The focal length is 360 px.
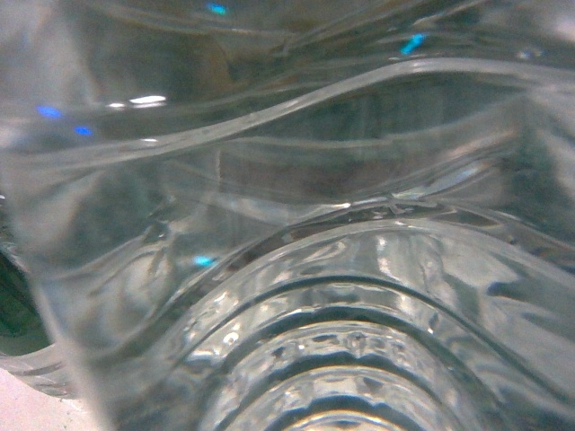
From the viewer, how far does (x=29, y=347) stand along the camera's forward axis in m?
0.128

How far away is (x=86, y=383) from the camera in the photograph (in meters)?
0.168

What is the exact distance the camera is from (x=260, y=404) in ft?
0.432

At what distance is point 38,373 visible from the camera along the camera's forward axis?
0.143 meters

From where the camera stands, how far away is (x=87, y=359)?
0.161m

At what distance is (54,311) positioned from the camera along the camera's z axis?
0.141m

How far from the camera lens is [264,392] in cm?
13.5

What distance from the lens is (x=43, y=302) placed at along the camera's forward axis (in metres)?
0.135

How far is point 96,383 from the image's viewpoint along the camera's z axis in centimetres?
17.1
